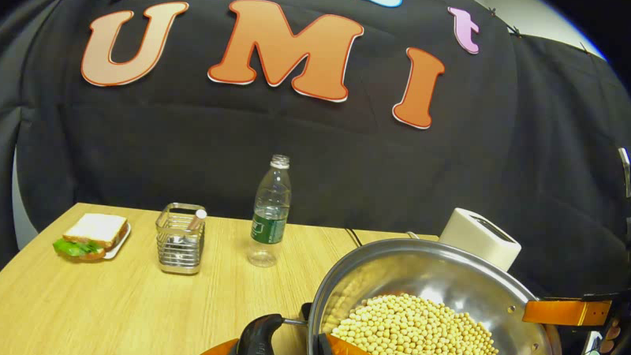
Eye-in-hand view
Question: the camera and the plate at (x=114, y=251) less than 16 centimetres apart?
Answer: No

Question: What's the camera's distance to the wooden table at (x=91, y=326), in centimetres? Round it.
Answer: ~17 centimetres

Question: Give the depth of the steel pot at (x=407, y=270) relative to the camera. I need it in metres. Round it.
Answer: ~0.24 metres

